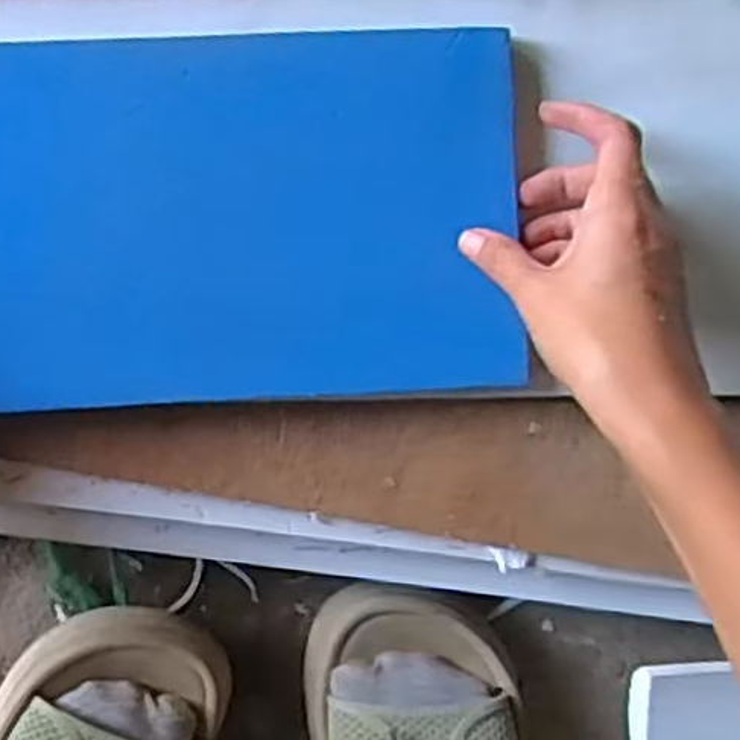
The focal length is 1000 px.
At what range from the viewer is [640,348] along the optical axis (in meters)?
0.360

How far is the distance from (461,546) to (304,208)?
0.167 metres

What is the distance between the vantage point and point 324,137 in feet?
1.387

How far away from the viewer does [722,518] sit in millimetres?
336

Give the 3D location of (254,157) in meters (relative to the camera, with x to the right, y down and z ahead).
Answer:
(-0.050, -0.091, 0.419)

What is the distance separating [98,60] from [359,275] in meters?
0.143

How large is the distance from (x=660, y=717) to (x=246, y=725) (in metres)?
0.198

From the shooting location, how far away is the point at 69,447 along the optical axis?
41.9 centimetres

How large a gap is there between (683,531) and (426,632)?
193 millimetres

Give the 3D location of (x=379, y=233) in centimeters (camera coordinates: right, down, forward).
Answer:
(0.2, -5.9, 43.0)

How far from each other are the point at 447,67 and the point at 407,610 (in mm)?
256

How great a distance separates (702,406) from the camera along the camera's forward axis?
354mm

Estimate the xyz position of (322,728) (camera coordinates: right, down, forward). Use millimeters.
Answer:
(-26, 174, 514)

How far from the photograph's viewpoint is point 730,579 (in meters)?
0.341

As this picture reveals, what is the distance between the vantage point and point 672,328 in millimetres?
370

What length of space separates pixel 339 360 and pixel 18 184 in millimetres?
154

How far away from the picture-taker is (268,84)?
414 mm

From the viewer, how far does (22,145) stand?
0.389m
